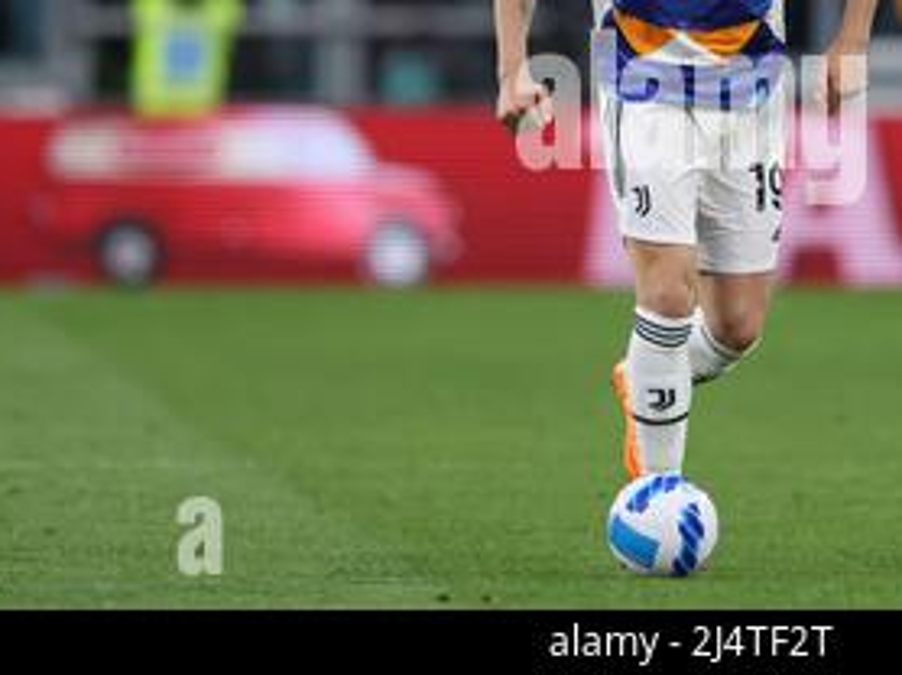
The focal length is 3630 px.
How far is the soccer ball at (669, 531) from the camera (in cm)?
981.2
